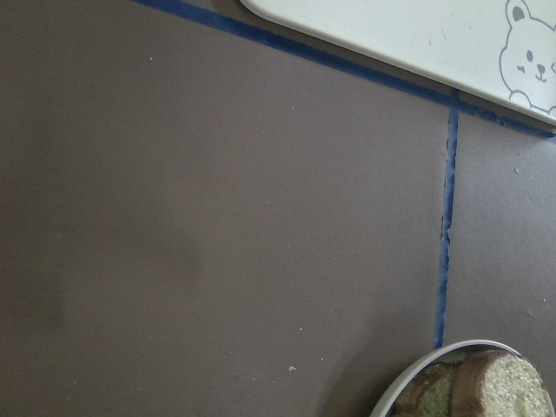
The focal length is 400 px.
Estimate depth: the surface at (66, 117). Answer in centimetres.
Around 20.3 cm.
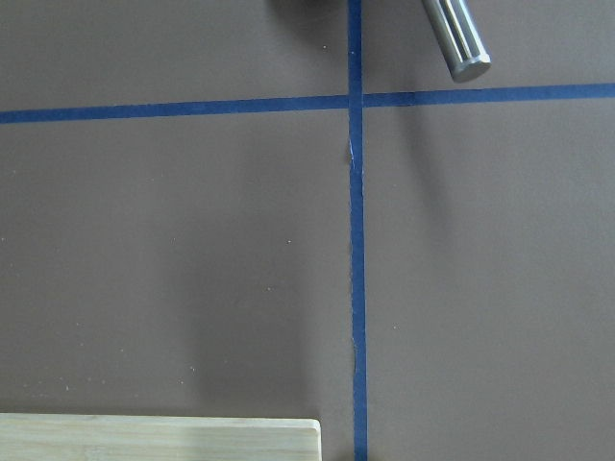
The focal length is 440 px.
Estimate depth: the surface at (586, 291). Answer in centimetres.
Around 31.8 cm.
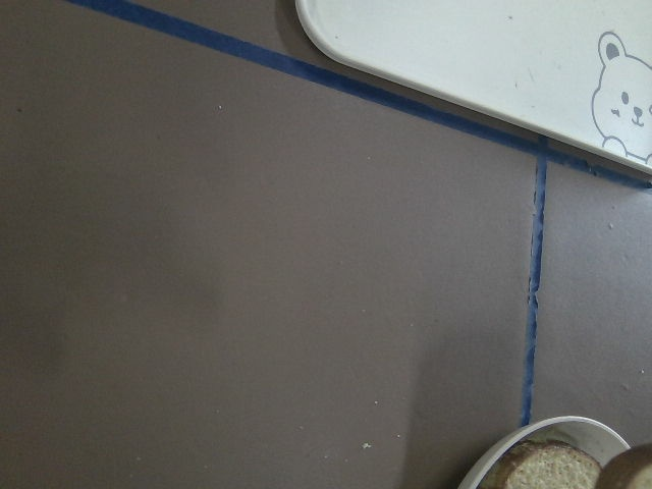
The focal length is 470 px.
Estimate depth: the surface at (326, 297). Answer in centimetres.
Around 26.3 cm.
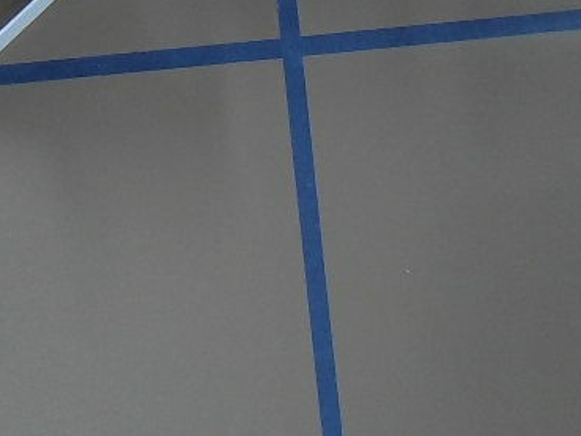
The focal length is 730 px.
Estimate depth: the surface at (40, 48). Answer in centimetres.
Around 35.2 cm.
